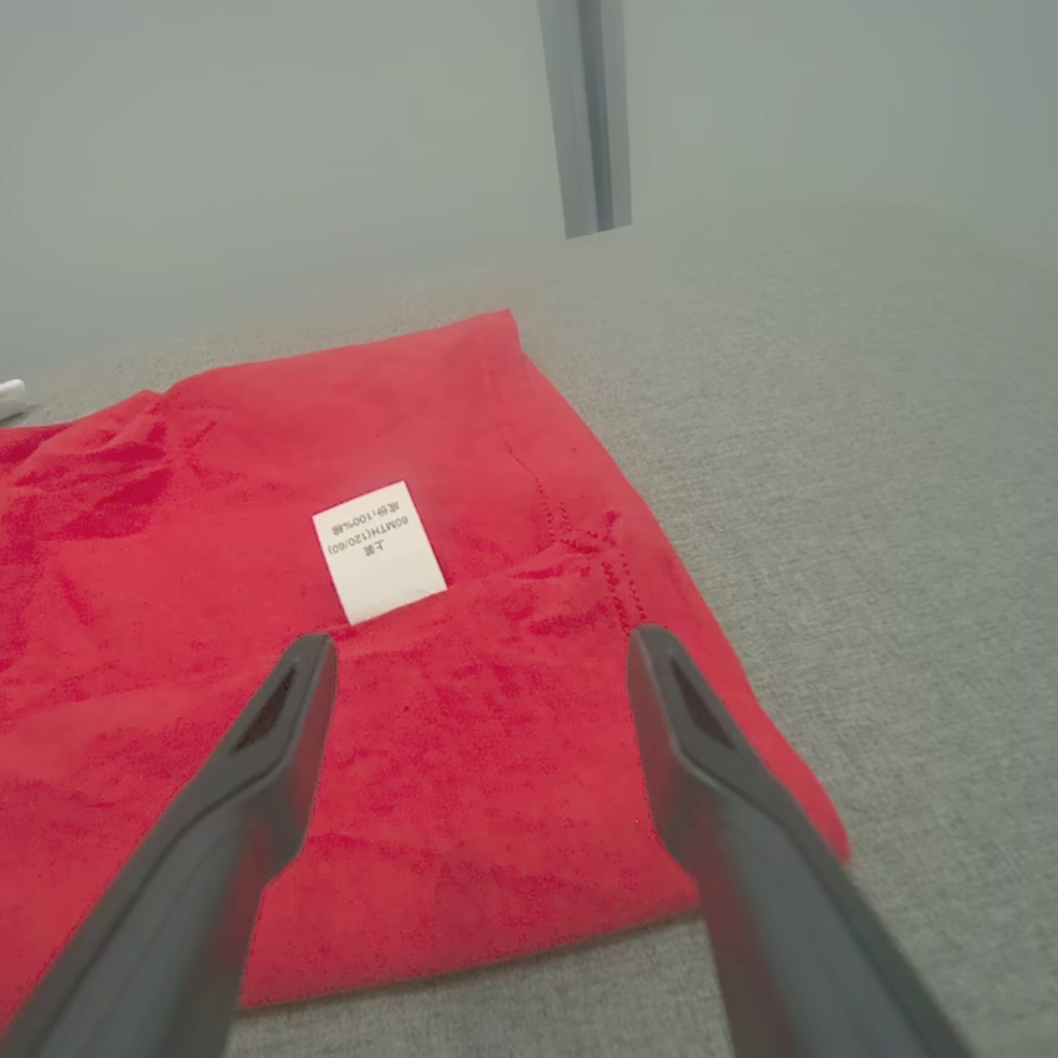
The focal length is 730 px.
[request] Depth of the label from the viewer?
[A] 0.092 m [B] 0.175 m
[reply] [B]
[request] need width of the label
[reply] 0.024 m.
